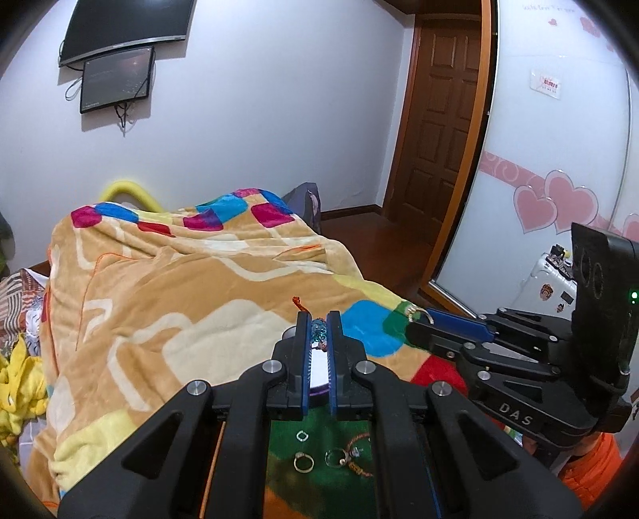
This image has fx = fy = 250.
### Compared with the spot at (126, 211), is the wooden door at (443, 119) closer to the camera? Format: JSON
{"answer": false}

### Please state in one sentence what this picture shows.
The picture shows black gripper jaws over a bed with a colourful blanket, on which several small pieces of jewellery are lying.

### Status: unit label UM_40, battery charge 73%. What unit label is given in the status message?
UM_40

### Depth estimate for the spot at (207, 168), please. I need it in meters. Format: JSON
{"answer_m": 1.24}

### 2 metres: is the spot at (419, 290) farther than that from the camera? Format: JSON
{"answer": false}

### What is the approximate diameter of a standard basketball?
A standard basketball is approximately 24 centimetres in diameter.

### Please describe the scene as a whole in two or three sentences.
A bedroom is seen from a camera mounted on a black gripper, with a bed covered by a patterned blanket in the foreground. Rings and a bracelet lie on a green part of the blanket near the gripper's jaws. In the background there are a dark wall-mounted screen, a brown wooden door and white panels decorated with pink hearts.

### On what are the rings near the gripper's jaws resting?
On the blanket

